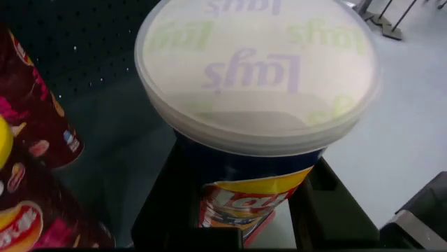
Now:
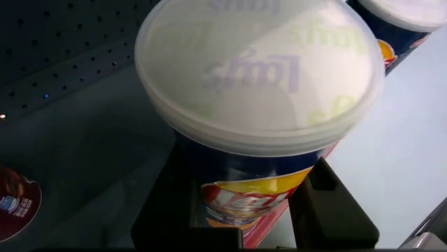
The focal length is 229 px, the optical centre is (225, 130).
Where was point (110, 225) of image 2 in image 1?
[130, 164]
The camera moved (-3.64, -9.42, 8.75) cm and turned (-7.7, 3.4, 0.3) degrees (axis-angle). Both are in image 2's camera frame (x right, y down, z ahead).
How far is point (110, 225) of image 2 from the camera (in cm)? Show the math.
In image 1: (130, 164)
Lens distortion: small
Without the rotation = (130, 164) rotated by (7.7, -3.4, -0.3) degrees = (115, 134)
Parallax in y = 134 - 225 = -91 px
Pixels from centre = 134 - 130 = 4 px
Depth = (focal length · move down - pixels from centre · move ahead) / parallax = (229 · (-9.42) - 4 · 8.75) / (-91) = (-2157.18 - 35) / (-91) = -2192.18 / (-91) = 24.1 cm
